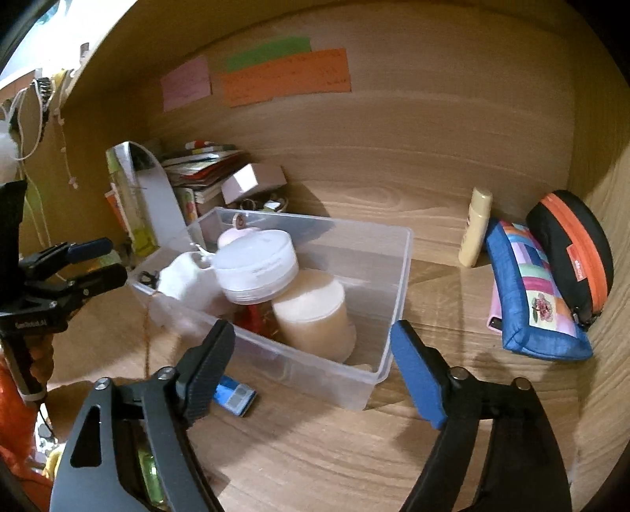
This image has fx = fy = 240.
<question>Range to the surface at (297, 87)?</question>
<answer>roughly 27 cm</answer>
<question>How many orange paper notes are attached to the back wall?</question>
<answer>One orange note</answer>
<question>The white lidded jar at (256, 264) vs the surface at (232, 95): is the first one nearer the camera? Reply YES or NO.</question>
<answer>YES</answer>
<question>Which sits closer to the camera, the cream bottle at (477, 229) or the cream tub at (311, 315), in this frame?</question>
<answer>the cream tub</answer>
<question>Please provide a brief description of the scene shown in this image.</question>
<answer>Black gripper jaws with blue pads face a clear plastic bin holding pale containers on a wooden surface, with books, a cream bottle and two zippered pouches nearby.</answer>
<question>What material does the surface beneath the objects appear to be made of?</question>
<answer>The surface appears to be made of wood or a wood-effect laminate.</answer>
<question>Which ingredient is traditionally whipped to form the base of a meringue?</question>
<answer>Egg whites</answer>
<question>Distance from the cream bottle at (477, 229) to the cream tub at (311, 315)?</question>
<answer>roughly 22 cm</answer>
